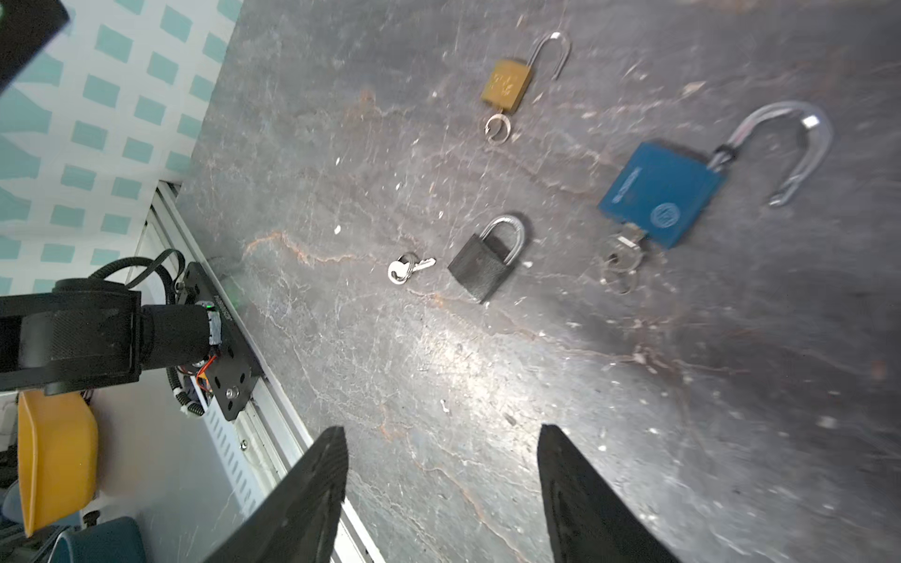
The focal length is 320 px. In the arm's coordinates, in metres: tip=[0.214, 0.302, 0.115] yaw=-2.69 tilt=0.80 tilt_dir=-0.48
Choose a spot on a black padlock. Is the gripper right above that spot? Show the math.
Black padlock: pixel (482, 268)
Spot straight below the gripper: (533, 387)
Error right in the picture ~ -0.024 m
Error up in the picture ~ 0.065 m
Picture right, in the arm's axes = (cos(yaw), sin(yaw)) = (cos(-2.69), sin(-2.69)) = (-0.900, -0.436)
Picture up, in the arm's axes = (-sin(yaw), cos(yaw)) = (0.436, -0.900)
Move = error right * picture right + error up * picture up = -0.024 * (-0.900, -0.436) + 0.065 * (0.436, -0.900) = (0.050, -0.048) m
New position = tip + move = (0.214, 0.302) + (0.050, -0.048) = (0.264, 0.254) m
Length of the move = sqrt(0.050**2 + (-0.048)**2) = 0.069 m
Lined up (within 0.02 m)? 0.069 >= 0.02, so no
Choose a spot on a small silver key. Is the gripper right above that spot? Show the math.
Small silver key: pixel (407, 268)
Spot straight below the gripper: (533, 387)
Error right in the picture ~ -0.087 m
Error up in the picture ~ 0.071 m
Picture right, in the arm's axes = (cos(yaw), sin(yaw)) = (cos(-2.69), sin(-2.69)) = (-0.900, -0.436)
Picture up, in the arm's axes = (-sin(yaw), cos(yaw)) = (0.436, -0.900)
Move = error right * picture right + error up * picture up = -0.087 * (-0.900, -0.436) + 0.071 * (0.436, -0.900) = (0.109, -0.026) m
New position = tip + move = (0.214, 0.302) + (0.109, -0.026) = (0.323, 0.276) m
Length of the move = sqrt(0.109**2 + (-0.026)**2) = 0.112 m
Lined up (within 0.02 m)? 0.112 >= 0.02, so no
